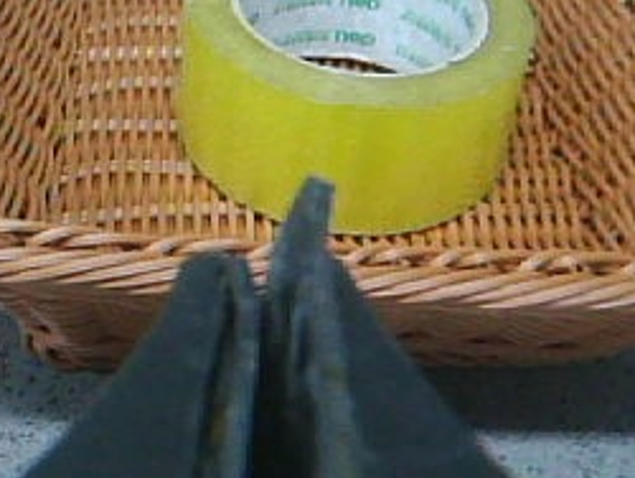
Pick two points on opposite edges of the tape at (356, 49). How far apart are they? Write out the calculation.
Physical size ≈ 10.1 cm
Edge pixels: (184, 38), (514, 109)
Size in the image = sqrt((514 - 184)^2 + (109 - 38)^2) = 338 px
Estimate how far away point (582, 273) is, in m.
0.292
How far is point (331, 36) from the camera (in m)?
0.440
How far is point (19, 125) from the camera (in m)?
0.384
